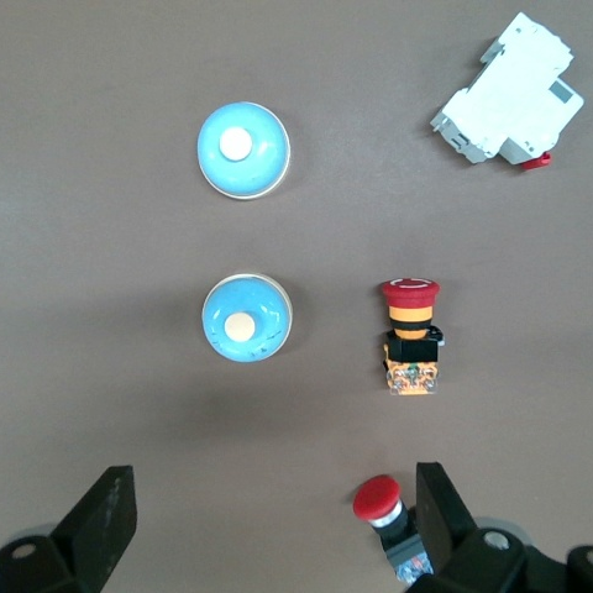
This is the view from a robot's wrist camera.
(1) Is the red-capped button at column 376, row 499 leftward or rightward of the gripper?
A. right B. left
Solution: A
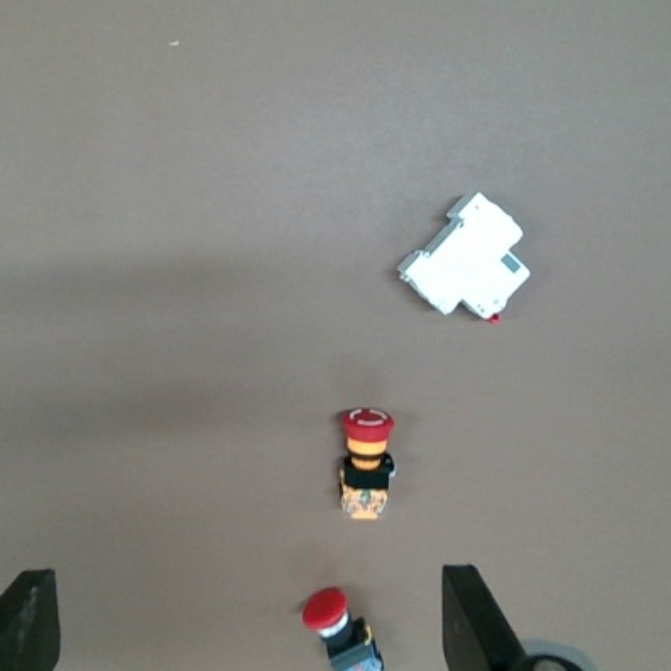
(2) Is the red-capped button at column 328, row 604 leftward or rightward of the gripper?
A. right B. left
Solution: A
